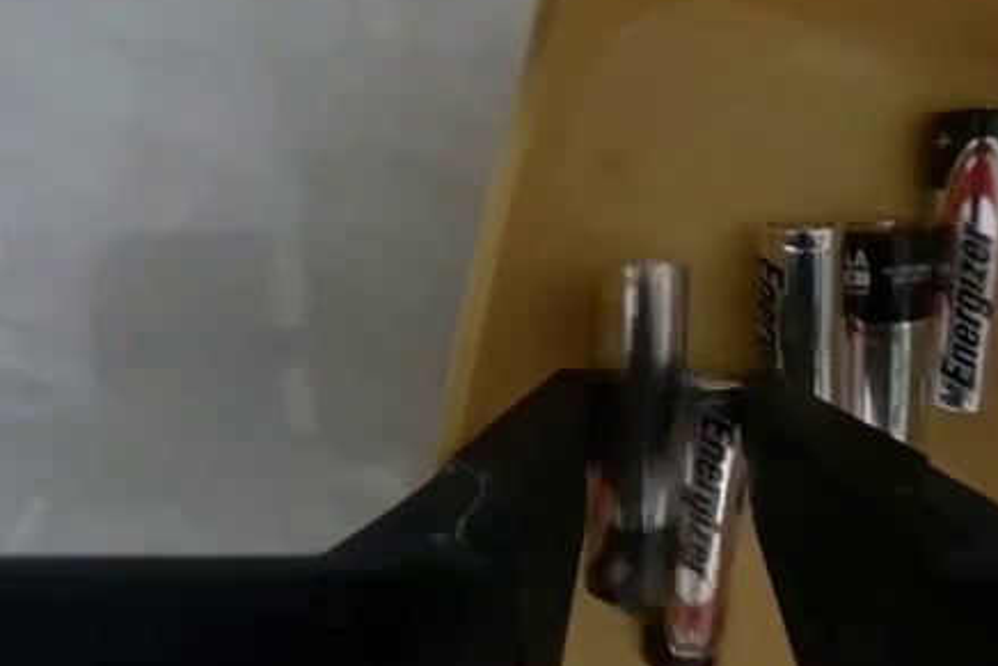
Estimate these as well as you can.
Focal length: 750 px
Which way would a fan aimed from the silvery-ended battery at (978,138) at the Duracell battery at (642,305) push the air, left or right as seen by the camera? -> Left
With x counting up from the image's left edge, would assigning the silvery-ended battery at (978,138)'s x to the Duracell battery at (642,305) by mistake give an x that is too large or too small? -> Too large
